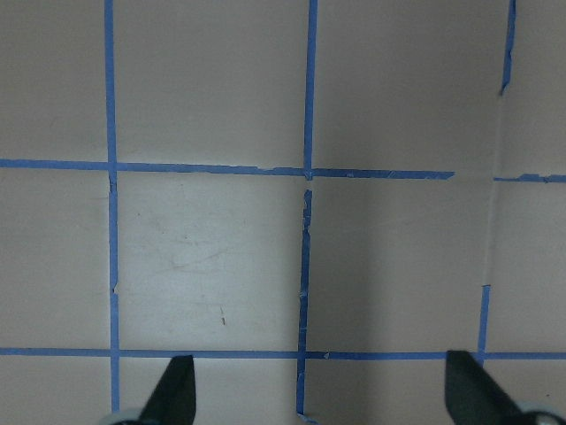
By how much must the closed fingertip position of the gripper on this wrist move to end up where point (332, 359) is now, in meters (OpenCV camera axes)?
(0.050, 0.133, 0.380)

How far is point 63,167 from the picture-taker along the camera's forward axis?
497 mm

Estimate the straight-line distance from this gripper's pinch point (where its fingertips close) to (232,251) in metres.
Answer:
0.366

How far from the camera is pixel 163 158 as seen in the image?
0.500 m

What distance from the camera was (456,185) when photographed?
0.520 metres

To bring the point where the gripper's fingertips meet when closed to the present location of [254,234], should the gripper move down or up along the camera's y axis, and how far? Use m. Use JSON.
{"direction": "up", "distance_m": 0.032}

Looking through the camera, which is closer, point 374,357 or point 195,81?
point 195,81

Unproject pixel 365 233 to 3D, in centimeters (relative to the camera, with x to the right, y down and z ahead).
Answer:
(10.2, 2.4, 52.2)

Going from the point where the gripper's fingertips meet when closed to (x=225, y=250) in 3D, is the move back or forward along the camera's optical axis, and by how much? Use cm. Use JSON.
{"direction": "forward", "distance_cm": 35.7}

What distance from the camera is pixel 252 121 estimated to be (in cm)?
50.0

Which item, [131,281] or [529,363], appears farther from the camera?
[529,363]

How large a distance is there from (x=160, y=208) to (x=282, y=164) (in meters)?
0.161

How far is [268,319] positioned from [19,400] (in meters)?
0.341

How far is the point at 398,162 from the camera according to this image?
1.684ft

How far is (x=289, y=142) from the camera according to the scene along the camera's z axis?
50.5 cm

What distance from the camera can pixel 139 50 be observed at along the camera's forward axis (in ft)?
1.589

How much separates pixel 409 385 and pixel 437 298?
0.124m

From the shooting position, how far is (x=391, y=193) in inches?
20.37

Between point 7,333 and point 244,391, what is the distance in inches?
12.23

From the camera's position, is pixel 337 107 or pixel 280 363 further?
pixel 280 363

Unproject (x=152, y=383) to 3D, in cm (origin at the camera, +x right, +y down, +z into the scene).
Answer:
(-17.3, 22.1, 53.4)

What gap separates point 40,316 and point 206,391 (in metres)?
0.232

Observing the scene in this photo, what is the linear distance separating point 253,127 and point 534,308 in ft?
1.441

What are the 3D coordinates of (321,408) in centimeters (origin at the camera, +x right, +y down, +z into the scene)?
(4.8, 26.0, 54.8)

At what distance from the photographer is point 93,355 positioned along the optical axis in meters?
0.526
